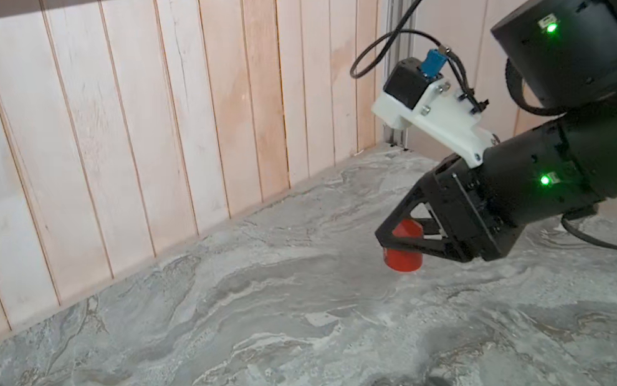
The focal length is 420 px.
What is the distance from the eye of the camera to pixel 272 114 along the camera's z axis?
0.654 meters

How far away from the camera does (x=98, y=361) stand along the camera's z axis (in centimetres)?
42.1

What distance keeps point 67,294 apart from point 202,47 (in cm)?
35.2

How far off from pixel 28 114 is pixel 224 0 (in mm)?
286

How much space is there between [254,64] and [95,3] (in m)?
0.241

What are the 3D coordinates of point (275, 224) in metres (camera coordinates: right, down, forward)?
(-0.055, 0.043, 0.627)

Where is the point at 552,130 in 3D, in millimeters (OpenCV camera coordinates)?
(150, -40, 310)

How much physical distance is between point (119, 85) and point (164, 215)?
0.184 meters

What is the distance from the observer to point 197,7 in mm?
509

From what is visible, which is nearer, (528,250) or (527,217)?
(527,217)

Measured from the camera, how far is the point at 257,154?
65.5 cm

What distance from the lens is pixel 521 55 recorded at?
0.933 ft

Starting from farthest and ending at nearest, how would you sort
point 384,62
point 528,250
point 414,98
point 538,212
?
point 384,62
point 528,250
point 414,98
point 538,212

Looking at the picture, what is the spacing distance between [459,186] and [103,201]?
0.399 m

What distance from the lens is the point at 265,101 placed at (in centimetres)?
63.6

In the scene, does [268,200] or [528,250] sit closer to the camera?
[528,250]

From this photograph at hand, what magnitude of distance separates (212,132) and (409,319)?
12.90 inches

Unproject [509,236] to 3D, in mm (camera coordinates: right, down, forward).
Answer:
(133, 26, 337)

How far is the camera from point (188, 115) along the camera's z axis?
0.547m

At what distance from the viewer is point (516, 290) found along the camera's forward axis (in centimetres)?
52.6

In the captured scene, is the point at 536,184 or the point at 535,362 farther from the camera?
the point at 535,362

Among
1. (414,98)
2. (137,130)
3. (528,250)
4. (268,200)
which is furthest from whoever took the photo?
(268,200)

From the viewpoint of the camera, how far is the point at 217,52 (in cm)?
55.0
